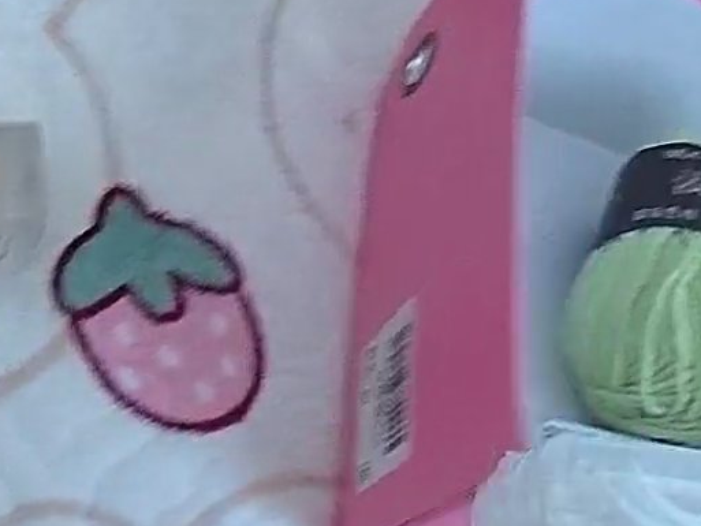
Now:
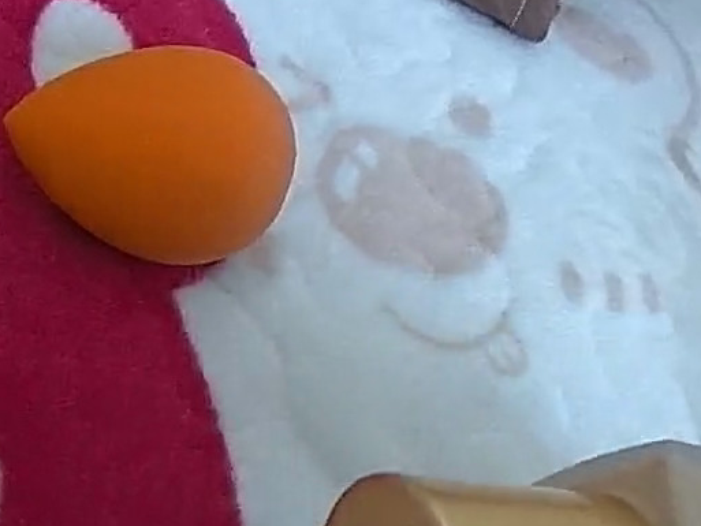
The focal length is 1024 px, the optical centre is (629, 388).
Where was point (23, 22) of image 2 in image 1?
out of view
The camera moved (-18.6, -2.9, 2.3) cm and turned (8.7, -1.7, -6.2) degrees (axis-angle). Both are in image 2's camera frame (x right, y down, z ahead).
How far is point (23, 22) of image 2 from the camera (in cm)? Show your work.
Match in image 1: out of view, so can't triangulate
Depth ≈ 16.7 cm
